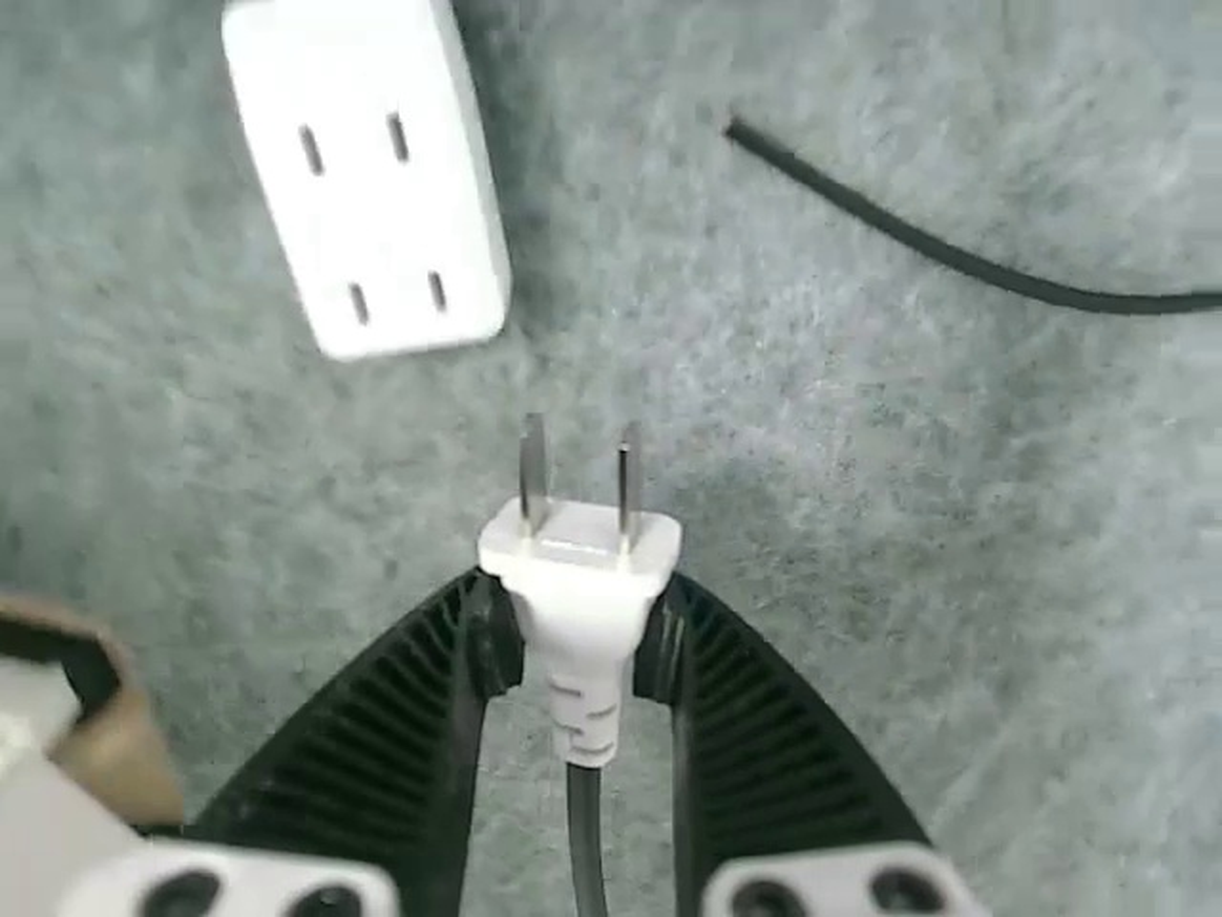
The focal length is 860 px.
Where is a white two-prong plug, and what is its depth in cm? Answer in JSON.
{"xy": [583, 568], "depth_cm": 11.7}
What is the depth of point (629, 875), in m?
0.208
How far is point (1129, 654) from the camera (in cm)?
18.9
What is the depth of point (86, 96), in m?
0.133
